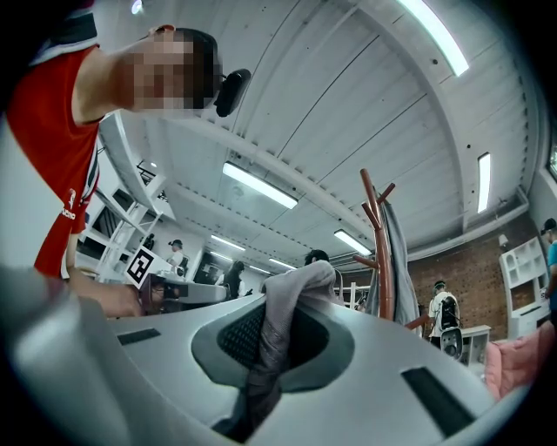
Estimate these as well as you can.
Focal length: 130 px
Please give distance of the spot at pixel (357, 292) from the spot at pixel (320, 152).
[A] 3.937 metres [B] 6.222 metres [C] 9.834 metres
A
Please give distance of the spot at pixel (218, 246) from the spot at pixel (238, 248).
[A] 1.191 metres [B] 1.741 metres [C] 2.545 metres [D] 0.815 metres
D
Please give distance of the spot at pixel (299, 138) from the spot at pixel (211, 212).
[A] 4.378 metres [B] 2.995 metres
B
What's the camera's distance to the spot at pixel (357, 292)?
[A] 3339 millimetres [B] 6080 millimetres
A
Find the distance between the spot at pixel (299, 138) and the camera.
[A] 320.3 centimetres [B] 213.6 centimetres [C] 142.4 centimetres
C
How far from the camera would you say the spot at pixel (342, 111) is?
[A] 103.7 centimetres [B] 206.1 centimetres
A
